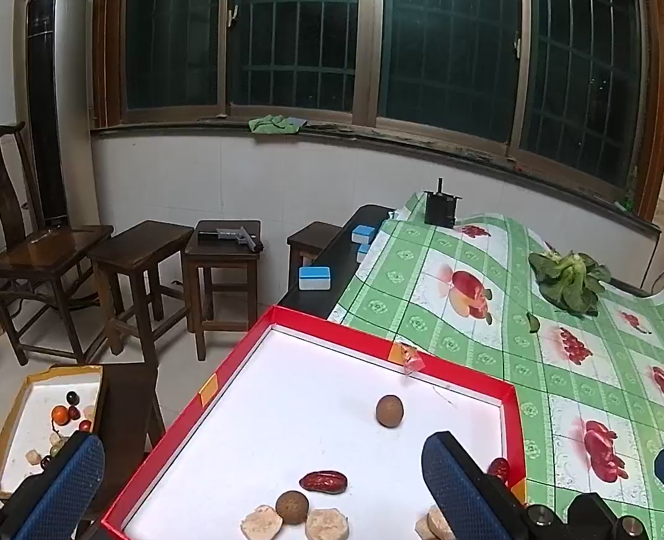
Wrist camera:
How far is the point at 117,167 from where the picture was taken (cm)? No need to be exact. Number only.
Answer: 164
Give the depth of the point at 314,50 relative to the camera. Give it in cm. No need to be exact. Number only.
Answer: 149
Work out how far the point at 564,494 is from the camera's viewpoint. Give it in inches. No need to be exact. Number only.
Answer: 10
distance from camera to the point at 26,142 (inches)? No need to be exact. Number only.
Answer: 46
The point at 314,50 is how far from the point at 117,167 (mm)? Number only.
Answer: 1092
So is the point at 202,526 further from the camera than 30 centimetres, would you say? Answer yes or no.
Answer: No.
